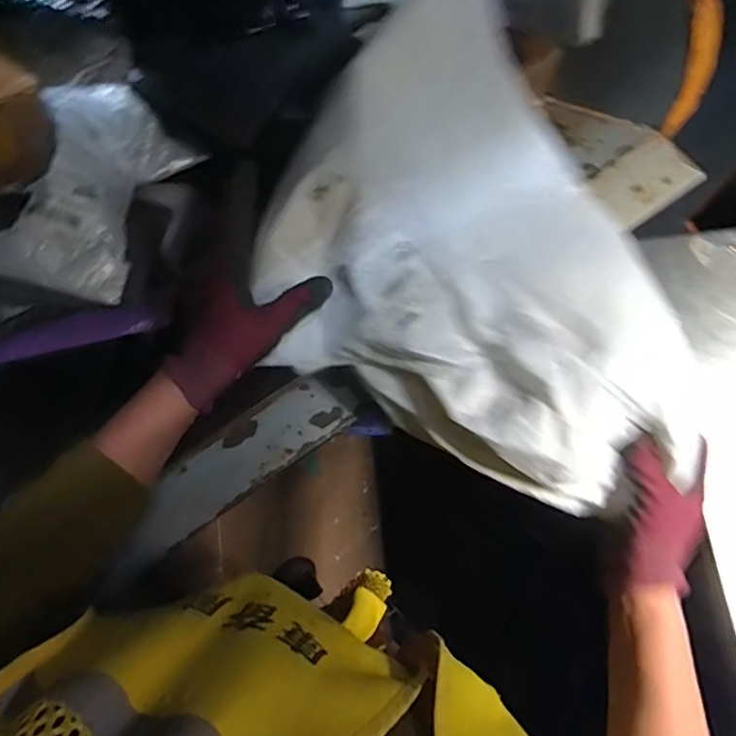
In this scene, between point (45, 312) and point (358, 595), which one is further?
point (358, 595)

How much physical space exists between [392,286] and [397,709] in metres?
0.263

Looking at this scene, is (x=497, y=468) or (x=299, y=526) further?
(x=299, y=526)

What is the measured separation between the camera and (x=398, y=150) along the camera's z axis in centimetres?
43.4

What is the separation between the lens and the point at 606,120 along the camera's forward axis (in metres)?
0.713

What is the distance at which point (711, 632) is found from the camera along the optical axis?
0.481 metres

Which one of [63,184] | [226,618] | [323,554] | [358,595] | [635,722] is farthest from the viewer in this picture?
[323,554]

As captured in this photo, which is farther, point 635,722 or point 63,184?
point 63,184

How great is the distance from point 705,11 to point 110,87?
0.582m

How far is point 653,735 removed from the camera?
0.397 meters

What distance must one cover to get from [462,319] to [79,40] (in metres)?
0.440

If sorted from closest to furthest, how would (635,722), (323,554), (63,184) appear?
(635,722) → (63,184) → (323,554)

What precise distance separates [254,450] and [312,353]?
146 millimetres

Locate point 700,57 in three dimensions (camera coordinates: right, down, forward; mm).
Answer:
(351, -329, 605)

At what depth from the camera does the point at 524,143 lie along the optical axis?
513 mm

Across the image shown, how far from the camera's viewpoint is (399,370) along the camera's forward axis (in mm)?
467

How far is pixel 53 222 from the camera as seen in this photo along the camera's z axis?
0.459 meters

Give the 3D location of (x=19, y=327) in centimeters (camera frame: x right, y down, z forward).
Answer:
(-29.4, -3.4, 47.7)

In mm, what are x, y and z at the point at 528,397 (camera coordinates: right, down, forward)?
(119, 22, 432)

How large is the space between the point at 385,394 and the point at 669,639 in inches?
10.87

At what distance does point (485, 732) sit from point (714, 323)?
417mm

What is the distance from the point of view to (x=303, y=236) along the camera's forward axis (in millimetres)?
427

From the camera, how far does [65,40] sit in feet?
1.722
